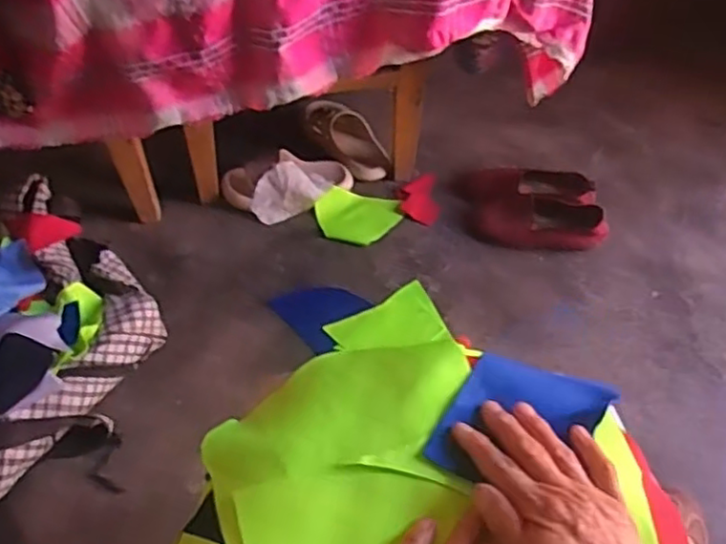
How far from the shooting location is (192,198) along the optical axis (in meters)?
1.161

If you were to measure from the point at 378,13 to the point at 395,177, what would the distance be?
0.446m

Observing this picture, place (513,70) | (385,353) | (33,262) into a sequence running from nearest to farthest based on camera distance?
1. (385,353)
2. (33,262)
3. (513,70)

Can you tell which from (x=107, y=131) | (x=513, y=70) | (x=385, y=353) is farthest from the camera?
(x=513, y=70)

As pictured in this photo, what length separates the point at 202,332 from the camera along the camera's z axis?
1032 mm

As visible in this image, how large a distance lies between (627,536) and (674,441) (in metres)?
0.653

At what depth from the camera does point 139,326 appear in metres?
0.969

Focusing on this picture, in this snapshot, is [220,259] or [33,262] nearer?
[33,262]

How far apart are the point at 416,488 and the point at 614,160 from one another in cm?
105.4

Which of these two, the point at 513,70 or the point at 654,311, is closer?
the point at 654,311

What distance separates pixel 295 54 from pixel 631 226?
732mm

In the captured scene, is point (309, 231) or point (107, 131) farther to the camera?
point (309, 231)

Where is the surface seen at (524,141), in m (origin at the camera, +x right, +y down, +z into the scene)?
(0.325, -0.262, 1.334)

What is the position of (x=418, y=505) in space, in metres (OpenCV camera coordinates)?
(0.036, 0.151, 0.429)

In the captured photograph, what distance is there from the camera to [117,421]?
0.935 m

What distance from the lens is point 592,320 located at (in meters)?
1.099

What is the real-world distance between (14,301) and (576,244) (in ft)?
2.961

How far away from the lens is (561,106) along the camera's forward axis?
1.308m

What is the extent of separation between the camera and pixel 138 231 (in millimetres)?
1144

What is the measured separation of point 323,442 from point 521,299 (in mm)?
735

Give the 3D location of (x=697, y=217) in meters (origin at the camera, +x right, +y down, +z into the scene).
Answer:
(0.638, -0.105, 1.267)

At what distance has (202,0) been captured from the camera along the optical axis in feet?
2.451

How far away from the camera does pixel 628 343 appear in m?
1.068
